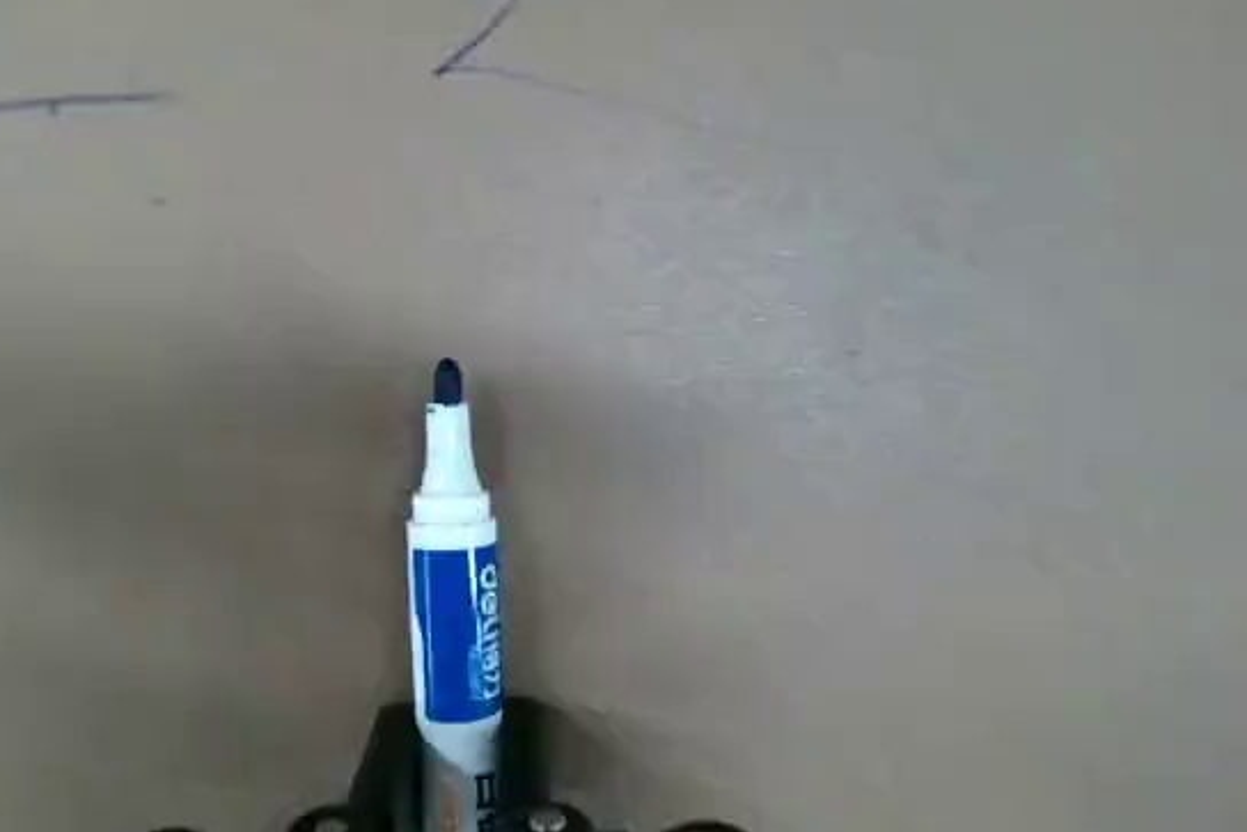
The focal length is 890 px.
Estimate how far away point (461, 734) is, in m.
0.140
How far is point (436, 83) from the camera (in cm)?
14.9
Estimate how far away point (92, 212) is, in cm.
15.1
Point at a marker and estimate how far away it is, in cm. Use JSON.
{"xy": [450, 528], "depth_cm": 13.6}
